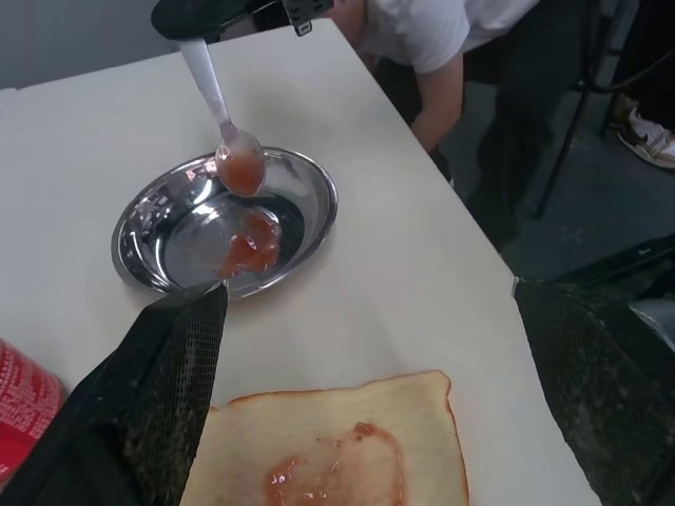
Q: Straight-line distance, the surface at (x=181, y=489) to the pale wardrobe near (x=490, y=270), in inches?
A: not found
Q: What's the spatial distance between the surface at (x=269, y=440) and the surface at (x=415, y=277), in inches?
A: about 4.4 inches
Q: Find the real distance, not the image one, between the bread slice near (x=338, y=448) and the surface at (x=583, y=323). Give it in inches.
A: about 4.8 inches
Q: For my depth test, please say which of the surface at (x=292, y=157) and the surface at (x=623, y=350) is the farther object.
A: the surface at (x=292, y=157)
